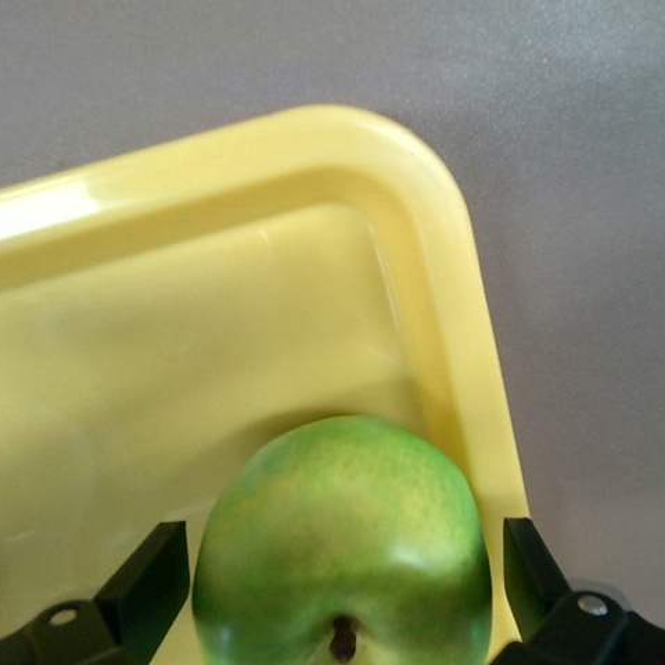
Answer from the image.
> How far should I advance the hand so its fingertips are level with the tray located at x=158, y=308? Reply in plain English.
In the pointing direction, the distance still to close between the jaws and the tray located at x=158, y=308 is 0.3 inches.
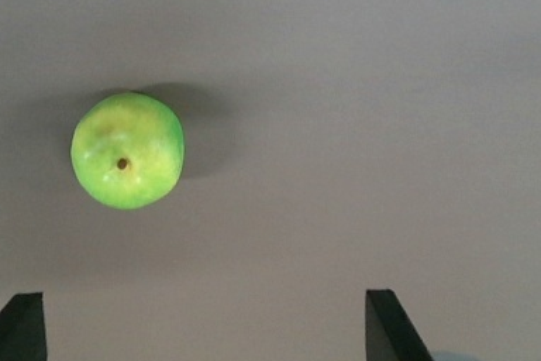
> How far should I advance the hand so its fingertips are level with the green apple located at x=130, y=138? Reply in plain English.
In the pointing direction, the distance still to close between the jaws and the green apple located at x=130, y=138 is 8.1 inches.
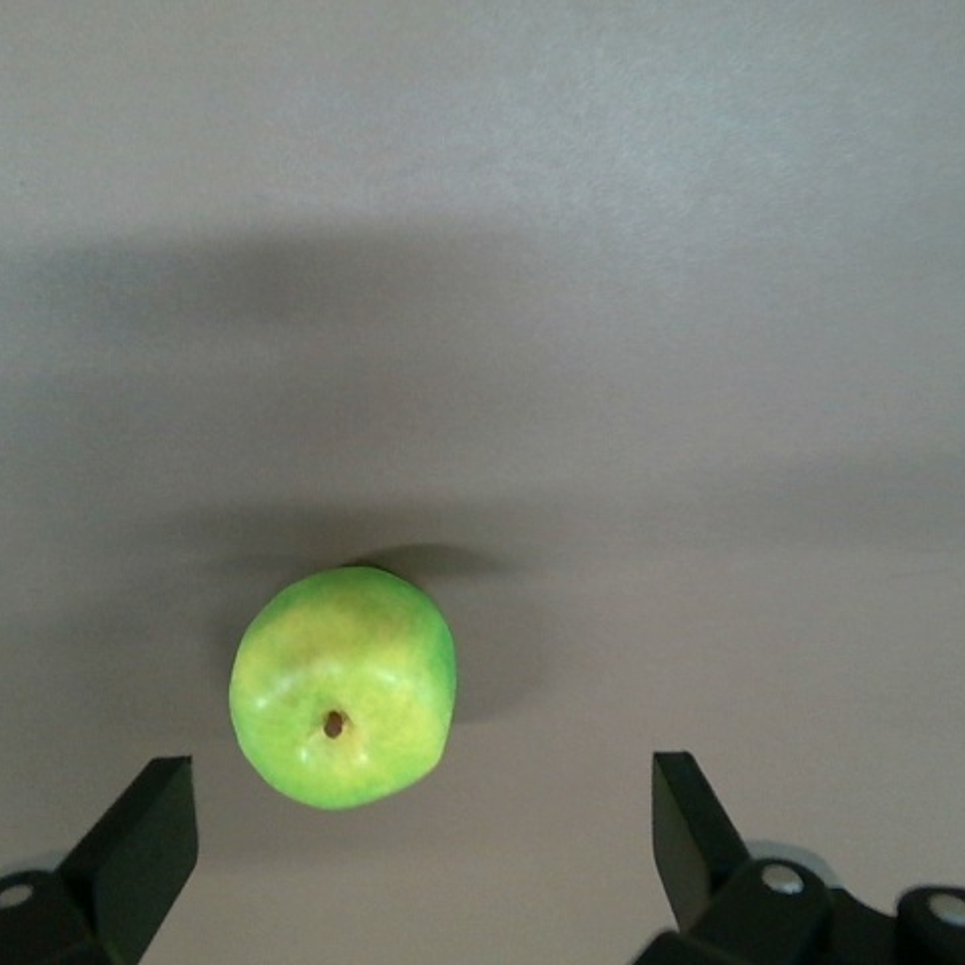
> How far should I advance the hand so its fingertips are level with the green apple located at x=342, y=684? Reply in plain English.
In the pointing direction, the distance still to close between the jaws and the green apple located at x=342, y=684 is 3.3 inches.
